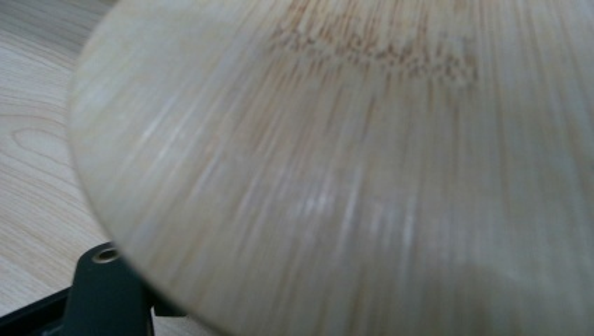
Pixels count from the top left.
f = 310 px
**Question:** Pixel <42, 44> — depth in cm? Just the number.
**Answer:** 19.2

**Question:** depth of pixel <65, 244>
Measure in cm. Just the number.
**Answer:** 12.1

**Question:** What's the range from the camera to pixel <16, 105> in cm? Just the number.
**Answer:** 16.2

